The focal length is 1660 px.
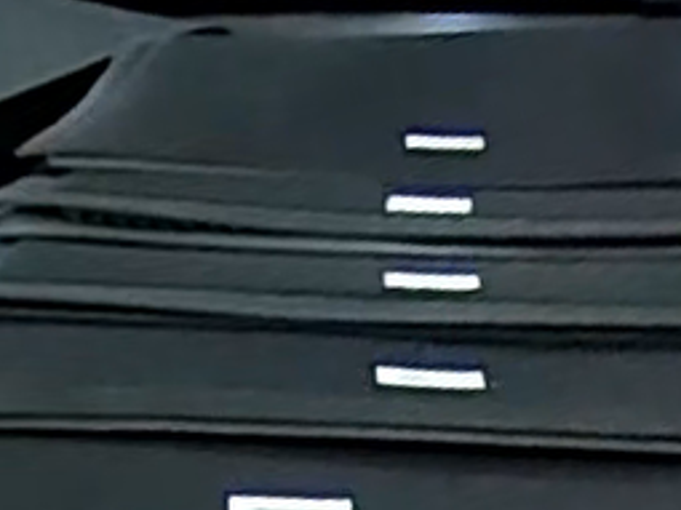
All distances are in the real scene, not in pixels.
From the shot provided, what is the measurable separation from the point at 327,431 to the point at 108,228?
26.8cm

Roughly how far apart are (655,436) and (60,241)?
0.36m

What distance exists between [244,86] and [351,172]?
163mm

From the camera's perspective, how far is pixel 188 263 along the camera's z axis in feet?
2.94

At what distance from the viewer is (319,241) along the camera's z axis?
3.070ft

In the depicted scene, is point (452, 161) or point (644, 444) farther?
point (452, 161)

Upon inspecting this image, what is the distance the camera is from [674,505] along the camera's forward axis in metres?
0.68

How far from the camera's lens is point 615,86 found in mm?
1128

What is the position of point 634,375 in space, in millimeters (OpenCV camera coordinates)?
(138, 57, 792)

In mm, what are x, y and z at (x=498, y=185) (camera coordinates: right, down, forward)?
(93, -41, 999)

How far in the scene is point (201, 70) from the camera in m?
1.15

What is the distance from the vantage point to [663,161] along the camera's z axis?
101.2 centimetres

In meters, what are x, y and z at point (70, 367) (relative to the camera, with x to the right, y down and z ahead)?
(-0.127, 0.053, 0.774)

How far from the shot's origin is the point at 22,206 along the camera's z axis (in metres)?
0.96

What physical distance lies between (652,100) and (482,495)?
47.8 cm

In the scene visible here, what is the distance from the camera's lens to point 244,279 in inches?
34.69

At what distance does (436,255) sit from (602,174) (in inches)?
5.45

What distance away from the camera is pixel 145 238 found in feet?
3.06

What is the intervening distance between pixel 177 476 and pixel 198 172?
36.2 cm
